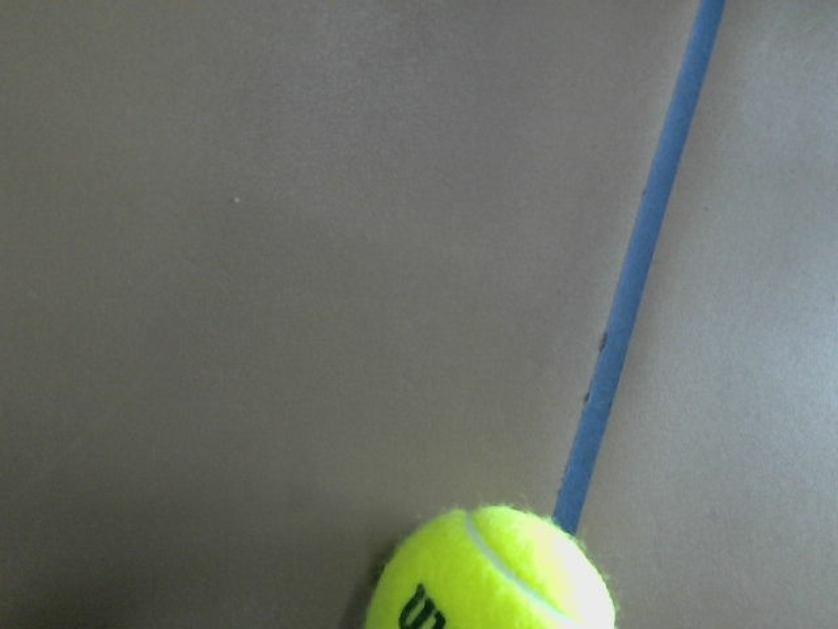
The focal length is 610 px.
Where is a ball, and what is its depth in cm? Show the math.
Position in the image: (490, 566)
Edge pixels: (385, 567), (592, 567)
Size in the image = 592 - 385 = 207 px
Actual size ≈ 5.4 cm
Depth = focal length × actual size / size in the image = 610 × 5.4 / 207 = 15.9 cm
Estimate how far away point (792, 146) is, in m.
0.231
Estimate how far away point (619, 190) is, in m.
0.215
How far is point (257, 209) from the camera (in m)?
0.185
